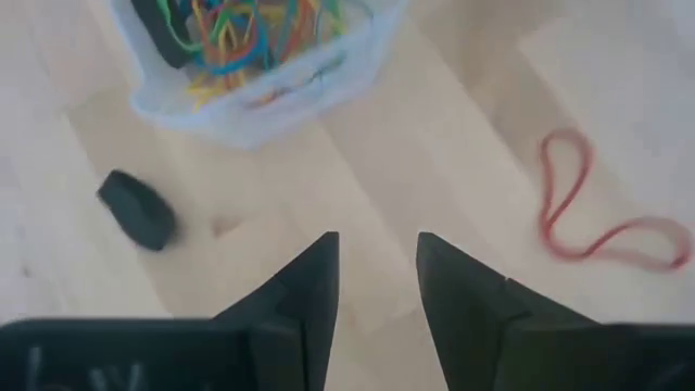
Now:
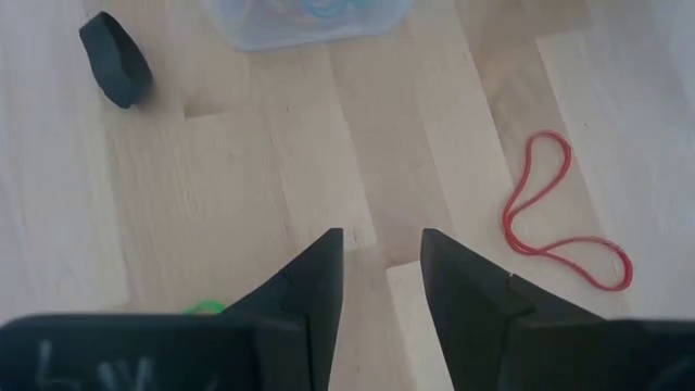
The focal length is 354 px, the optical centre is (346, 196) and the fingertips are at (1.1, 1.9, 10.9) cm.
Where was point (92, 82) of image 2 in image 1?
[122, 236]
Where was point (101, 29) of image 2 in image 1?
[116, 187]
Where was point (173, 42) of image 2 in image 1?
[180, 170]
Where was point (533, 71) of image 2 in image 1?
[524, 75]
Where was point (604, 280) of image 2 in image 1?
[663, 260]
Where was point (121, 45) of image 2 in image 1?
[137, 195]
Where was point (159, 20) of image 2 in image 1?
[160, 152]
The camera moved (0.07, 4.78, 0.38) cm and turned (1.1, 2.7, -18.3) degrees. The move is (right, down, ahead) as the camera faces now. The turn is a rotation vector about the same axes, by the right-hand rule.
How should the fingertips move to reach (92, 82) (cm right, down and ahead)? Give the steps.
Same point in image 1: (122, 236)
Lens distortion: small
Without the rotation = (122, 236) rotated by (-1.1, -2.7, 18.3) degrees = (96, 167)
Disparity in y = 167 - 82 = 85 px
Pixels from centre = 167 - 196 = -29 px
Depth = (focal length * move down - pixels from centre * move ahead) / disparity = (354 * 4.78 - (-29) * 0.38) / 85 = (1692.12 - (-11.02)) / 85 = 1703.14 / 85 = 20.0 cm
Right of the camera: about -14.6 cm
Down from the camera: about -6.5 cm
From the fingertips = (right, down, depth) - fingertips = (-14.6, -6.5, 20.0) - (1.1, 1.9, 10.9) = (-15.7, -8.4, 9.1) cm
Would the fingertips close on that exact spot? no
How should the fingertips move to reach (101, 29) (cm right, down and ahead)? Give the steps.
Same point in image 1: (116, 187)
Lens distortion: small
Without the rotation = (116, 187) rotated by (-1.1, -2.7, 18.3) degrees = (106, 117)
Disparity in y = 117 - 29 = 88 px
Pixels from centre = 117 - 196 = -79 px
Depth = (focal length * move down - pixels from centre * move ahead) / disparity = (354 * 4.78 - (-79) * 0.38) / 88 = (1692.12 - (-30.02)) / 88 = 1722.14 / 88 = 19.6 cm
Right of the camera: about -13.8 cm
Down from the camera: about -9.3 cm
From the fingertips = (right, down, depth) - fingertips = (-13.8, -9.3, 19.6) - (1.1, 1.9, 10.9) = (-14.9, -11.2, 8.7) cm
Would the fingertips close on that exact spot? no
